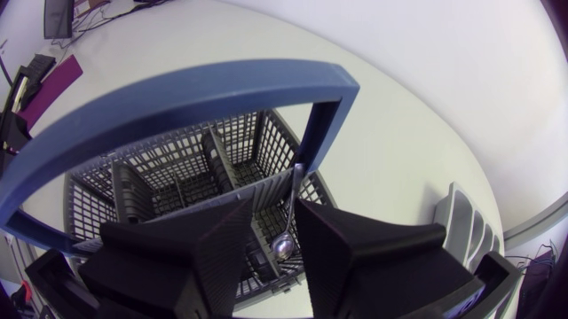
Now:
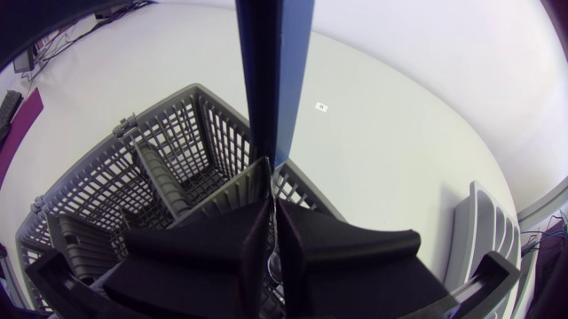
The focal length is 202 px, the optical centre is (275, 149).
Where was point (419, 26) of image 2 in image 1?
[426, 50]
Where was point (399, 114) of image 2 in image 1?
[397, 122]
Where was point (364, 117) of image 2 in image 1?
[366, 119]
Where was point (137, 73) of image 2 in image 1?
[184, 58]
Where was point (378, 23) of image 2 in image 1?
[391, 44]
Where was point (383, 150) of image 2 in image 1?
[379, 146]
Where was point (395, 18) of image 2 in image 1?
[406, 41]
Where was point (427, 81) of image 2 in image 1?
[429, 100]
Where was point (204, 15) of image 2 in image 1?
[243, 17]
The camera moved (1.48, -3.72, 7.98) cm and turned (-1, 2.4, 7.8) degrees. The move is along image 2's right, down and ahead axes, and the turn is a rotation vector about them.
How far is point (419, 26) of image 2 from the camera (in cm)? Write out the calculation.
Match in image 1: (426, 50)
Lens distortion: too large to triangulate
Depth ≈ 31.0 cm
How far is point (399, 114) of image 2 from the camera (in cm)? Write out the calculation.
Match in image 1: (397, 122)
Lens distortion: too large to triangulate
Depth ≈ 31.9 cm
